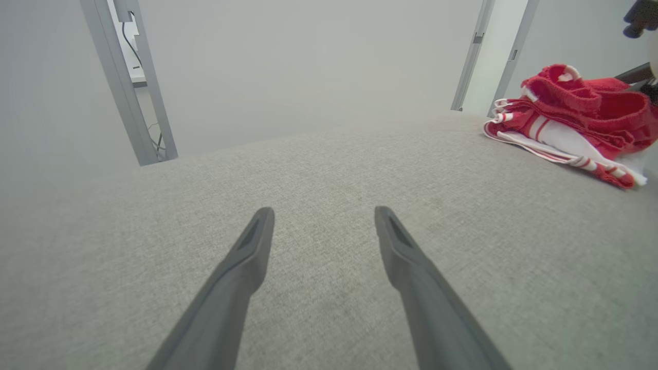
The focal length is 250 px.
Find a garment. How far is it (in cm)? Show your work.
Pixel: (581, 118)
Opposite edges: (561, 164), (592, 79)
Size in the image = √((592 - 561)² + (164 - 79)²) = 90 px
Real size ≈ 9.9 cm
Depth = focal length × real size / size in the image = 250 × 9.9 / 90 = 27.5 cm
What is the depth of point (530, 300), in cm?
12.9
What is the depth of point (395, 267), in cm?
8.1
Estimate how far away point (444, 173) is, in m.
0.238
